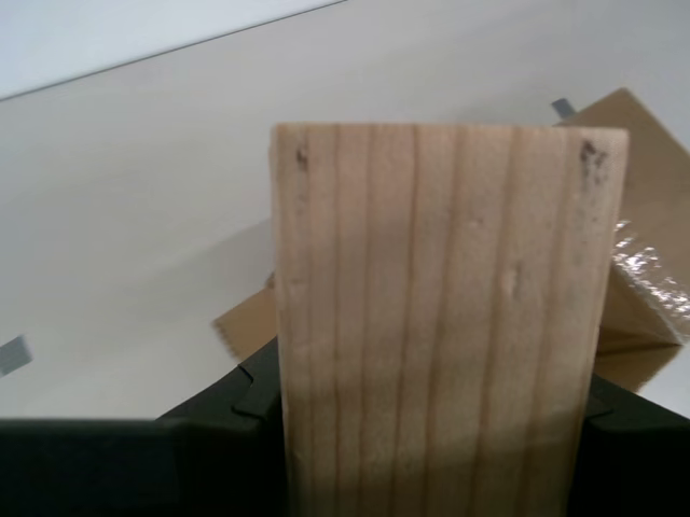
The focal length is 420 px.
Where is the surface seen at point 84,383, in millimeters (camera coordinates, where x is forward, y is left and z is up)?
(334, 213, -97)

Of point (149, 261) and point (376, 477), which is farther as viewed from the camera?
point (149, 261)

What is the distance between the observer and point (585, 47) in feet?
1.757

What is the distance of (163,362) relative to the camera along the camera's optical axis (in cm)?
34.7

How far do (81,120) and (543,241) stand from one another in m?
0.471

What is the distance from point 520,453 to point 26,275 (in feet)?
1.375

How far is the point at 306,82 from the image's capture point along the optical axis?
45.7 centimetres

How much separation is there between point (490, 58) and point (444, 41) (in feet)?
0.191

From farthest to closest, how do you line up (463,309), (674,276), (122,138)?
(122,138) > (674,276) > (463,309)

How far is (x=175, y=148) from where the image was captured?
0.411 meters

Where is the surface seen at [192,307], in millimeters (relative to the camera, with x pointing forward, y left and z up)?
(365, 138, -40)

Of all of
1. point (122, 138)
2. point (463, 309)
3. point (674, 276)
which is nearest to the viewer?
point (463, 309)

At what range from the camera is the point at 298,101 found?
17.63 inches

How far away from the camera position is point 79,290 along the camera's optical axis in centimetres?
35.7

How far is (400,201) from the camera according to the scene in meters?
0.057

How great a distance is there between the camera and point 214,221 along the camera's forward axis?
0.393 meters

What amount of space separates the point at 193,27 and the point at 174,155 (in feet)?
0.470

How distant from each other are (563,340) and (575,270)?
0.010 m

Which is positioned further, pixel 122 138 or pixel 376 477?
pixel 122 138

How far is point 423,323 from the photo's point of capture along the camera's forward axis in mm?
60

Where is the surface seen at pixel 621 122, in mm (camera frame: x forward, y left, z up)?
(294, -188, 97)

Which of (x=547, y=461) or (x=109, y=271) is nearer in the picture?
(x=547, y=461)

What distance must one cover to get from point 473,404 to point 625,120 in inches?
12.23
